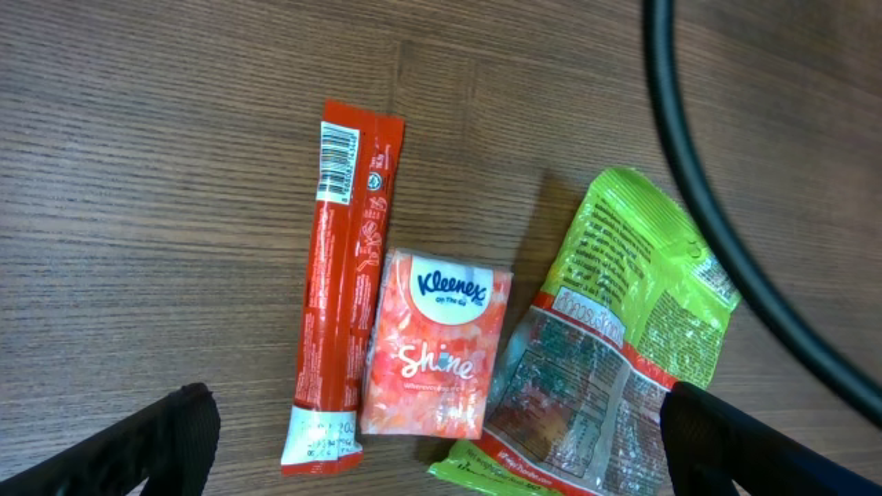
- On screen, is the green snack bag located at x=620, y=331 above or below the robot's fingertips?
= Above.
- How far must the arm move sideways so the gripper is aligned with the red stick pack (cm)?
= left: 3.3
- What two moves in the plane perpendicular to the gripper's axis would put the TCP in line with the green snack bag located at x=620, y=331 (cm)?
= right: 8.9 and down: 6.2
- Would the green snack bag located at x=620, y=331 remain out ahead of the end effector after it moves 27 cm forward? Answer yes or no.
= No.
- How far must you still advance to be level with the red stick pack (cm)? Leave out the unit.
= 11.9
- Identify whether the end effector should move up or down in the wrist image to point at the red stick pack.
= up
